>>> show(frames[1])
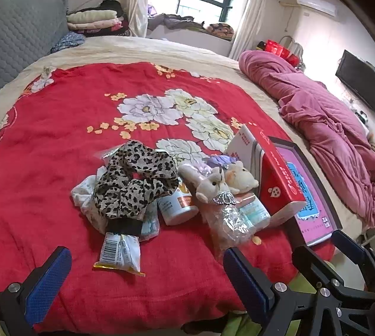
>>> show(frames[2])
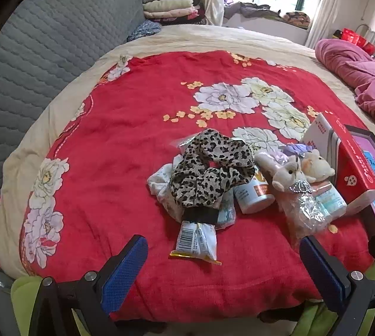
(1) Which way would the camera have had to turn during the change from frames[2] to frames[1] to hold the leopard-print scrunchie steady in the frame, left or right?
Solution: Left.
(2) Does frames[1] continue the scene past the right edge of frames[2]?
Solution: Yes.
